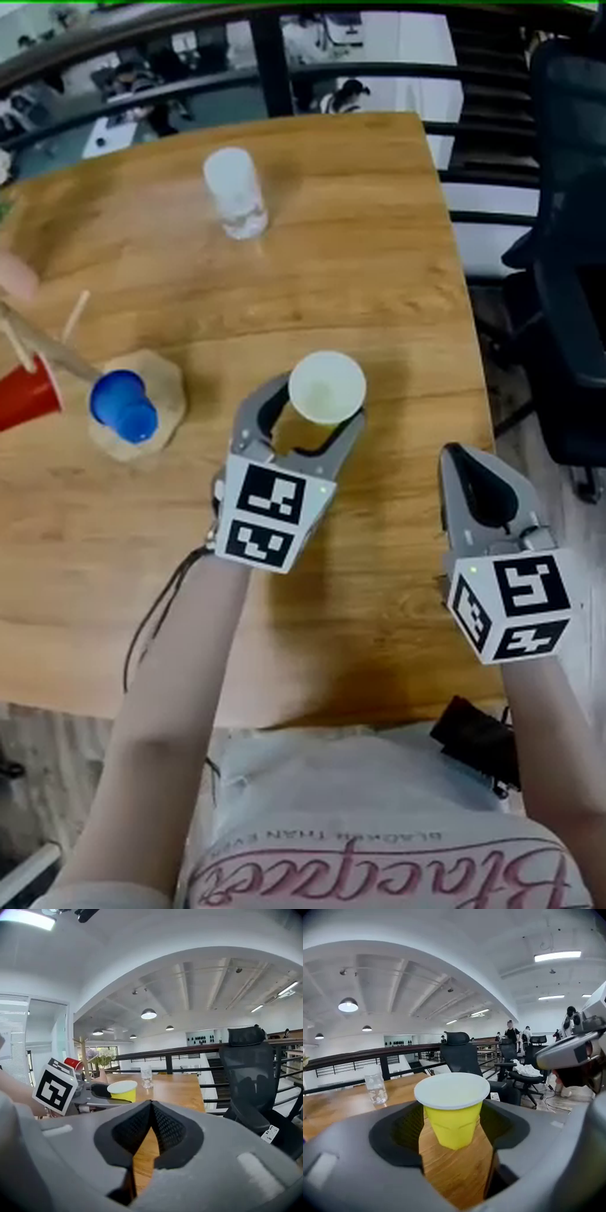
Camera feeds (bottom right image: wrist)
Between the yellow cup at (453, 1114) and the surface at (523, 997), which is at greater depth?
surface at (523, 997)

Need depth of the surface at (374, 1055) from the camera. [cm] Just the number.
55.0

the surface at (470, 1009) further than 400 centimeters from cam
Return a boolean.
True

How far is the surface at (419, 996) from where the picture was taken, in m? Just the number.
3.667

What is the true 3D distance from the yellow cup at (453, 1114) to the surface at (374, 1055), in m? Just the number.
0.791

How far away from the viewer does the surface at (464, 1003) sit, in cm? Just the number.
453.2

